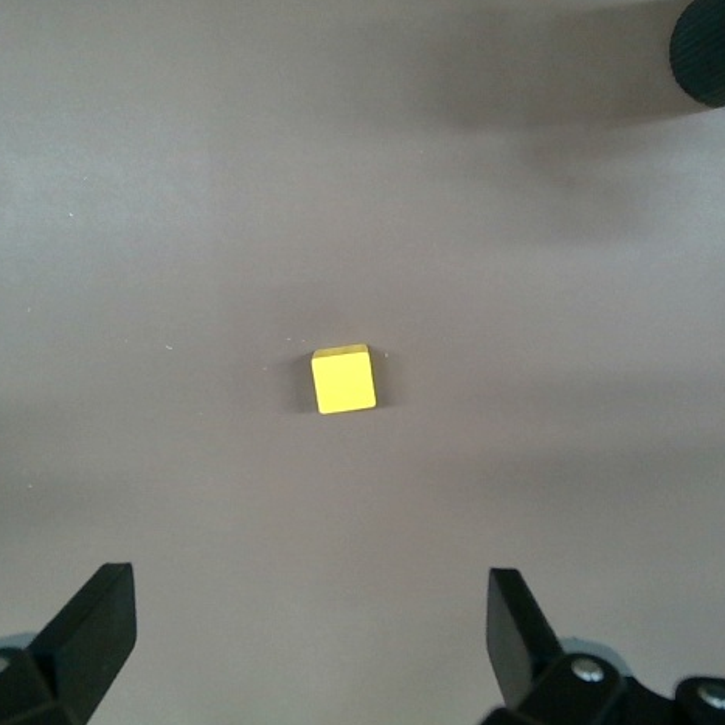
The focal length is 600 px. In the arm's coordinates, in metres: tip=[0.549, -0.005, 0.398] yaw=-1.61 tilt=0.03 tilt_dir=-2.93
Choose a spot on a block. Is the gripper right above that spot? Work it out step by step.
Block: pixel (342, 378)
Where the gripper would land: (336, 375)
Gap right in the picture ≈ 0.005 m
Gap up in the picture ≈ -0.003 m
Picture right, in the arm's axes = (cos(yaw), sin(yaw)) = (cos(-1.61), sin(-1.61)) = (-0.039, -0.999)
Picture up, in the arm's axes = (-sin(yaw), cos(yaw)) = (0.999, -0.039)
Move = gap right * picture right + gap up * picture up = 0.005 * (-0.039, -0.999) + (-0.003) * (0.999, -0.039) = (-0.003, -0.005) m
New position = tip + move = (0.549, -0.005) + (-0.003, -0.005) = (0.546, -0.010) m
Distance to move = sqrt((-0.003)^2 + (-0.005)^2) = 0.006 m
Lined up (within 0.02 m)? 0.006 < 0.02, so yes
